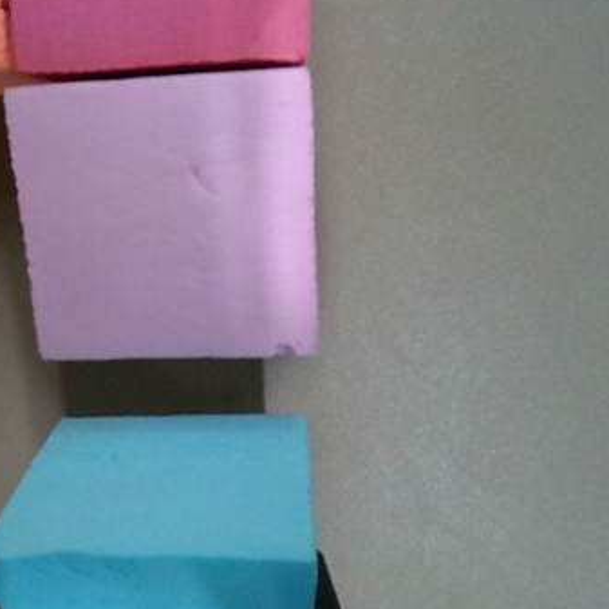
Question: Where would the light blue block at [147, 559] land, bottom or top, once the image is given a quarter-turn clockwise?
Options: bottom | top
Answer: top

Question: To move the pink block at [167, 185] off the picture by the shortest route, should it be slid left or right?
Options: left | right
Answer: left

